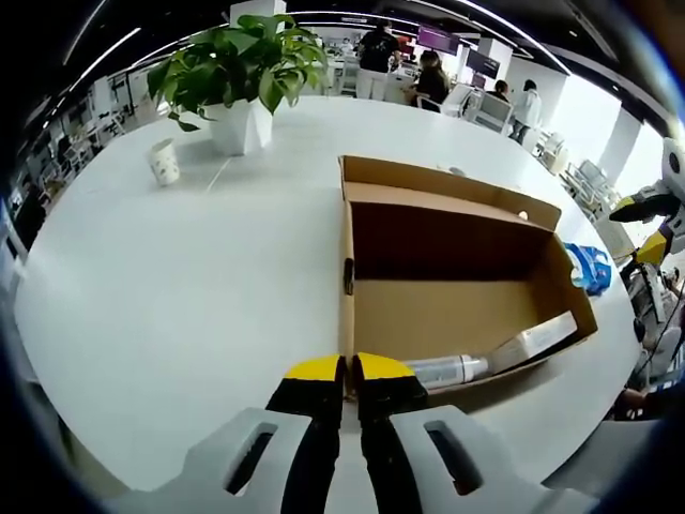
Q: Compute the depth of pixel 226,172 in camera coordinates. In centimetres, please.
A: 36.5 centimetres
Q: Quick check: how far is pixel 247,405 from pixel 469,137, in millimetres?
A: 911 millimetres
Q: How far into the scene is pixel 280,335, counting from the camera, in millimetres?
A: 202 millimetres
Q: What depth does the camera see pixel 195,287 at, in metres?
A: 0.220 metres
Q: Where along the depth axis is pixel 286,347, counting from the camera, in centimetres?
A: 19.5 centimetres
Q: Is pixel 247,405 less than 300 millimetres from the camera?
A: yes
